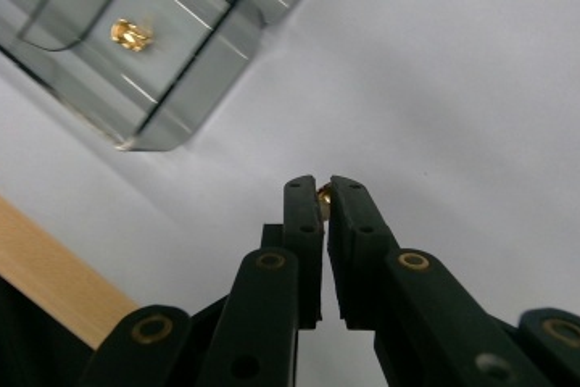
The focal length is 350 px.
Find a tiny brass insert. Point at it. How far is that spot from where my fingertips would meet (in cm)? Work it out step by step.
Where the fingertips would meet: at (320, 213), depth ~ 11.2 cm
Tiny brass insert: at (131, 36), depth ~ 13.8 cm
Ahead = object depth - fingertip depth = 13.8 - 11.2 = 2.6 cm
Right of the fingertips ~ -7.3 cm
Down from the fingertips ~ -6.9 cm
Distance = sqrt(ahead**2 + right**2 + down**2) = sqrt(2.6**2 + (-7.3)**2 + (-6.9)**2) = 10.4 cm
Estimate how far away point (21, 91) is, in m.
0.145
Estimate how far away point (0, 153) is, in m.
0.148
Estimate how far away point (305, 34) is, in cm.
13.9
